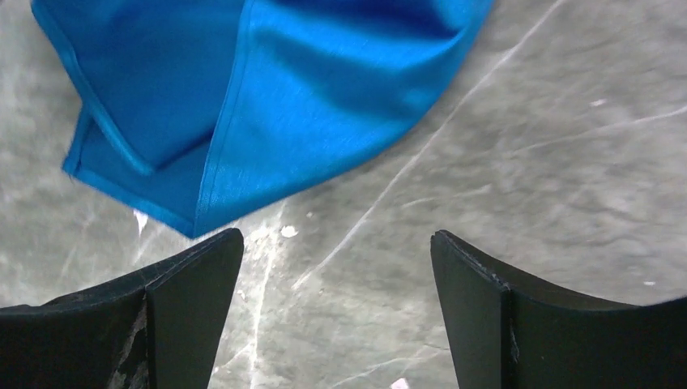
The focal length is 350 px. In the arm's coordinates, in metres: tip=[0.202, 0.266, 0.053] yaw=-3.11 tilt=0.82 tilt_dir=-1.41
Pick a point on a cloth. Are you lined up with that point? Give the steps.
Cloth: at (249, 95)
Spot straight below the gripper: (350, 222)
Gap right in the picture: about -0.049 m
Gap up in the picture: about 0.067 m
Picture right, in the arm's axes = (cos(yaw), sin(yaw)) = (cos(-3.11), sin(-3.11)) = (-1.000, -0.032)
Picture up, in the arm's axes = (-sin(yaw), cos(yaw)) = (0.032, -1.000)
Move = gap right * picture right + gap up * picture up = -0.049 * (-1.000, -0.032) + 0.067 * (0.032, -1.000) = (0.051, -0.065) m
New position = tip + move = (0.202, 0.266) + (0.051, -0.065) = (0.253, 0.201) m
Distance to move = sqrt(0.051^2 + (-0.065)^2) = 0.083 m
Lined up (within 0.02 m)? 0.083 >= 0.02, so no
